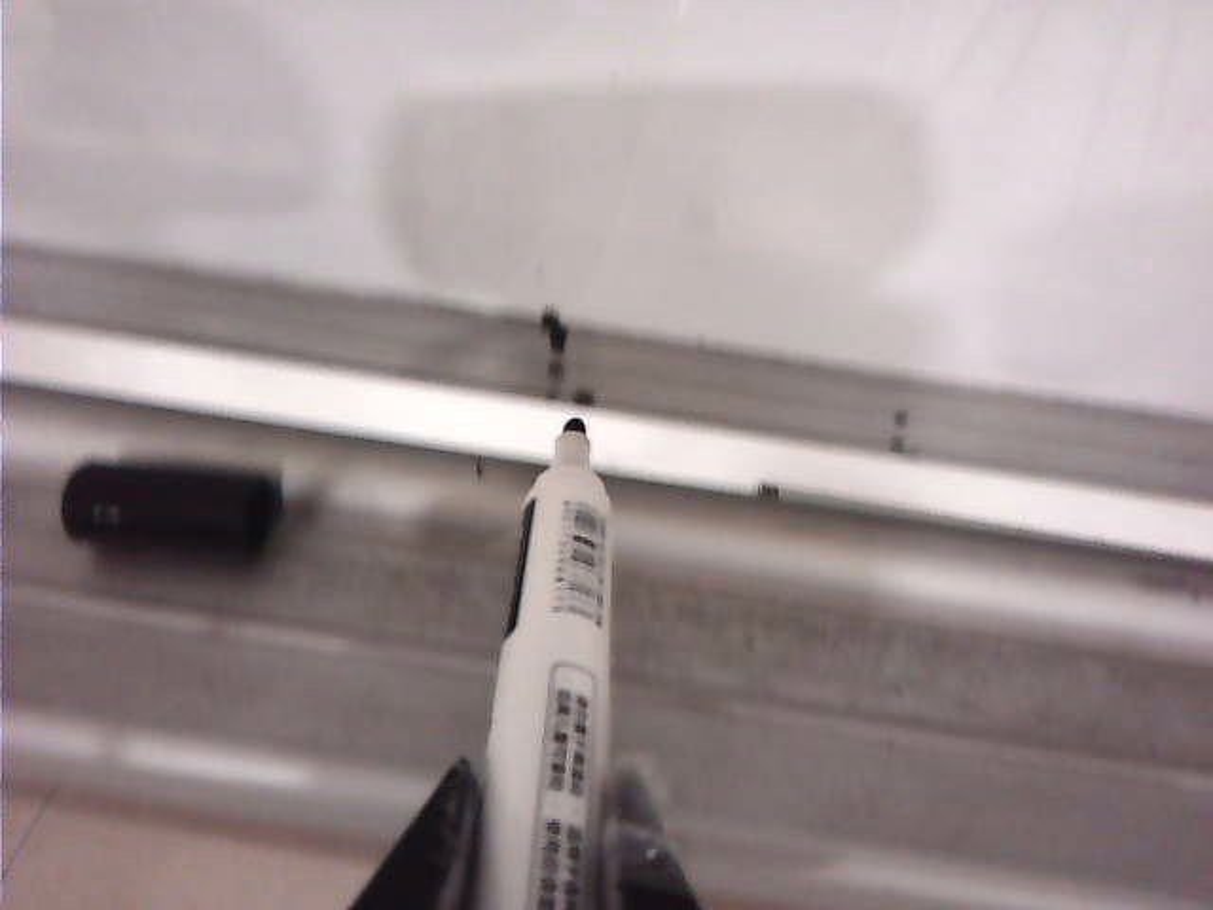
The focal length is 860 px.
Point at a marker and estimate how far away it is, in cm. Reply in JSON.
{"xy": [550, 730], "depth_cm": 9.9}
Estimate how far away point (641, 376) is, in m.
0.150
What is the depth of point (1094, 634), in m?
0.155
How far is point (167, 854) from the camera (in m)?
0.119
